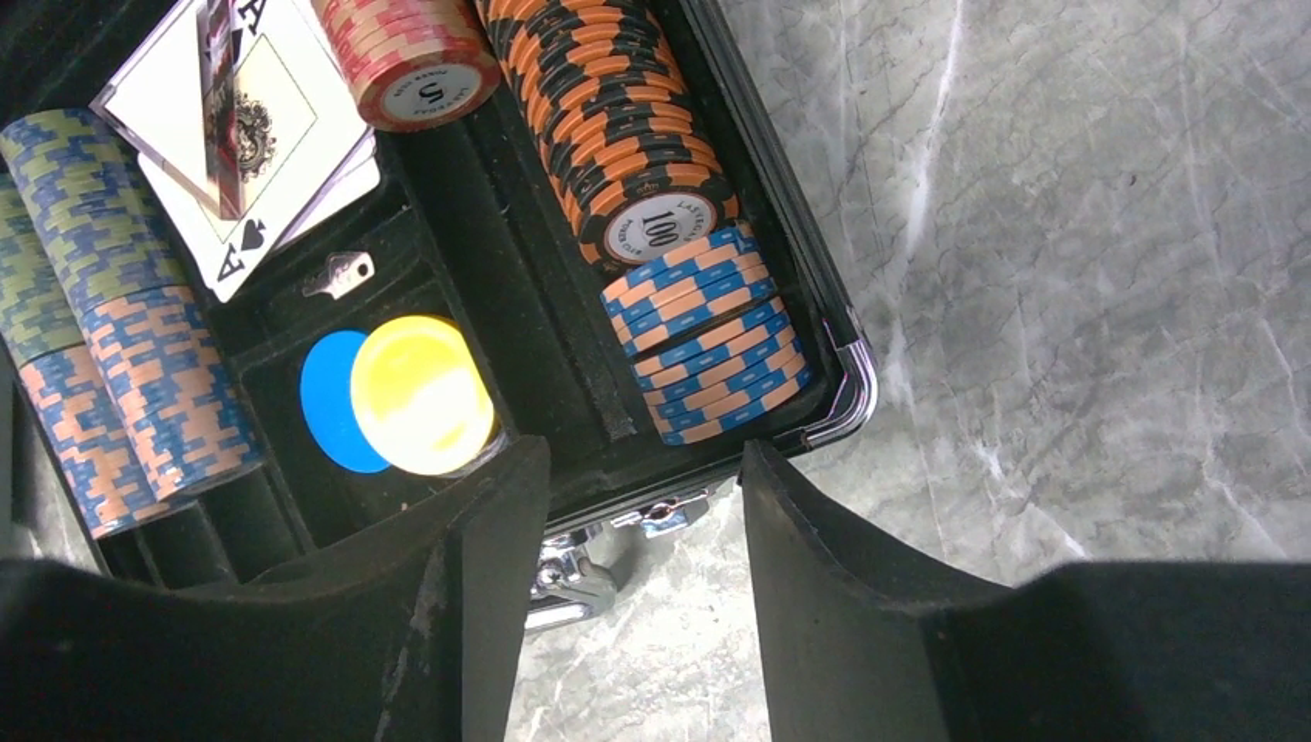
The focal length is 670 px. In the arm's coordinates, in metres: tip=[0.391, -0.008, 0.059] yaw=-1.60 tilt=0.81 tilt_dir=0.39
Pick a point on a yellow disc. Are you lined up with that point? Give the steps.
Yellow disc: pixel (425, 416)
Going straight down, the gripper lands at: (658, 442)
Gap right in the picture ≈ -0.086 m
Gap up in the picture ≈ -0.005 m, ignoring height (the point only appears above the landing spot because of the viewpoint)
Picture right, in the arm's axes = (cos(yaw), sin(yaw)) = (cos(-1.60), sin(-1.60)) = (-0.029, -1.000)
Picture up, in the arm's axes = (-sin(yaw), cos(yaw)) = (1.000, -0.029)
Move = gap right · picture right + gap up · picture up = -0.086 · (-0.029, -1.000) + (-0.005) · (1.000, -0.029) = (-0.003, 0.086) m
Goal = tip + move = (0.391, -0.008) + (-0.003, 0.086) = (0.388, 0.078) m
Length of the move = √((-0.003)² + 0.086²) = 0.086 m
Lined up (within 0.02 m)? 0.086 ≥ 0.02, so no
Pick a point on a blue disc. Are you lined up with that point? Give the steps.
Blue disc: pixel (325, 374)
Going straight down, the gripper lands at: (658, 442)
Gap right in the picture ≈ -0.134 m
Gap up in the picture ≈ 0.004 m
Picture right, in the arm's axes = (cos(yaw), sin(yaw)) = (cos(-1.60), sin(-1.60)) = (-0.029, -1.000)
Picture up, in the arm's axes = (-sin(yaw), cos(yaw)) = (1.000, -0.029)
Move = gap right · picture right + gap up · picture up = -0.134 · (-0.029, -1.000) + 0.004 · (1.000, -0.029) = (0.008, 0.134) m
Goal = tip + move = (0.391, -0.008) + (0.008, 0.134) = (0.399, 0.126) m
Length of the move = √(0.008² + 0.134²) = 0.134 m
Lined up (within 0.02 m)? 0.134 ≥ 0.02, so no
